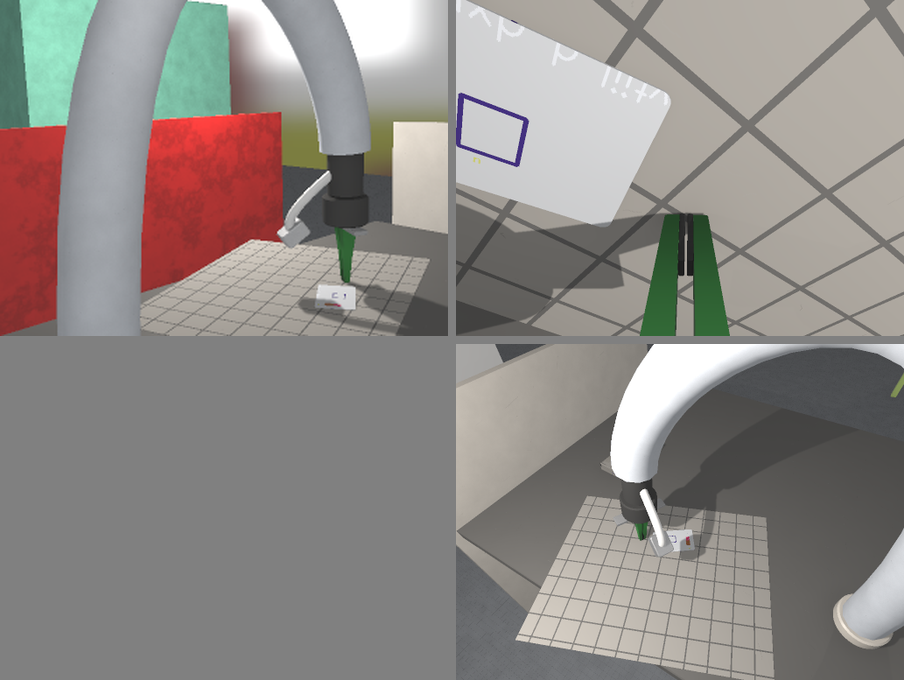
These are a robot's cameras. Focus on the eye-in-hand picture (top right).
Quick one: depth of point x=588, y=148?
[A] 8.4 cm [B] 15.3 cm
A
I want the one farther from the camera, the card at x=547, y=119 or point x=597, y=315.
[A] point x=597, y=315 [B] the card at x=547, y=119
A
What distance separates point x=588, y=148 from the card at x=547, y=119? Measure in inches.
0.5 in.
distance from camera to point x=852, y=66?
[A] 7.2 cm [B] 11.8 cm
A
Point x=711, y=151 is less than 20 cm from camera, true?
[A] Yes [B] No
A
